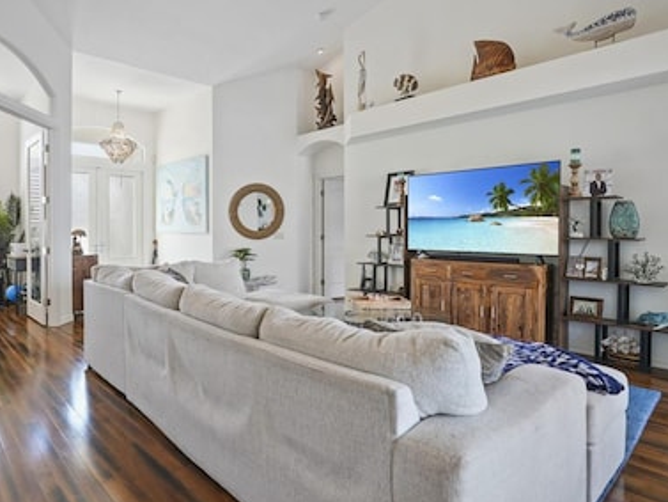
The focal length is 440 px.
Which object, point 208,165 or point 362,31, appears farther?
point 208,165

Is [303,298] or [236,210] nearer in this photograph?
[303,298]

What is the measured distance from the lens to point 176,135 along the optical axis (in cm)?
773

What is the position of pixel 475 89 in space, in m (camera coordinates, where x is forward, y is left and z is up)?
(4.68, -1.34, 1.61)

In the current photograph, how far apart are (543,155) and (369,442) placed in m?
4.08

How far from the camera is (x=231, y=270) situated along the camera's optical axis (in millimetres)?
4004

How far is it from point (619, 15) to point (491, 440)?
4.05 m

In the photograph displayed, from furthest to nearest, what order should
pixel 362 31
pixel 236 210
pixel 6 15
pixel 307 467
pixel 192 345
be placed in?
pixel 236 210 > pixel 362 31 > pixel 6 15 > pixel 192 345 > pixel 307 467

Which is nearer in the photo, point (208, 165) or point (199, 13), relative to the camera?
point (199, 13)

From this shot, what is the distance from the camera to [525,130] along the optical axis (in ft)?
15.6

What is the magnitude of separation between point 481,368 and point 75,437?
2.15 metres

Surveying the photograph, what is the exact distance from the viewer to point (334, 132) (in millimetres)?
6307

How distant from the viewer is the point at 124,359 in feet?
9.23

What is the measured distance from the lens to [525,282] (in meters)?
4.40

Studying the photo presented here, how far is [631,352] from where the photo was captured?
169 inches

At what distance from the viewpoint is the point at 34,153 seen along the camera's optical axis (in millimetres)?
5152

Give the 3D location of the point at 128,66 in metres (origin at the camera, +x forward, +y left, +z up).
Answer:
(5.75, 2.94, 2.63)

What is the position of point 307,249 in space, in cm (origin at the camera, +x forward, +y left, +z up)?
(701, 49, 4)

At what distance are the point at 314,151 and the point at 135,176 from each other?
362cm

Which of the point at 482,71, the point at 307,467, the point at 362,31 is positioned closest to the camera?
the point at 307,467

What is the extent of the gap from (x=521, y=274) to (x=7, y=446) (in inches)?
165

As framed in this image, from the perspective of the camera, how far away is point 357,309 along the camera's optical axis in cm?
390

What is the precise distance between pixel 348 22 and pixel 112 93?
4.11m
